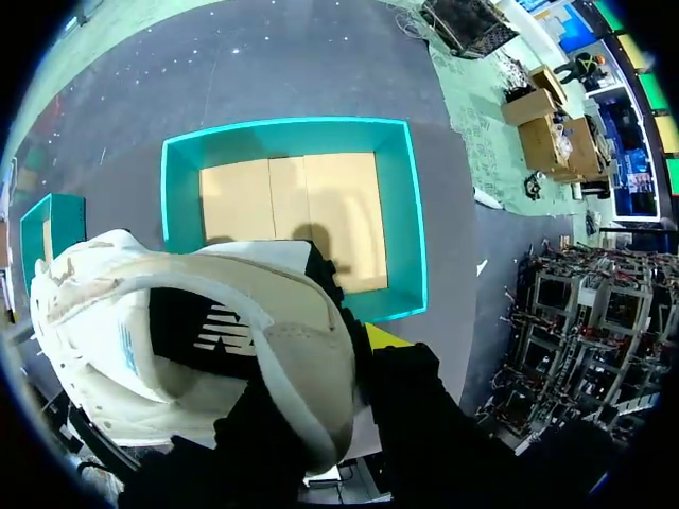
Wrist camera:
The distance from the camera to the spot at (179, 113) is fifty-three centimetres.
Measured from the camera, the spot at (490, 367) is one hundred sixty-five centimetres away.
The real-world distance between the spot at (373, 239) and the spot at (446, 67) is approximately one hundred ninety-six centimetres.
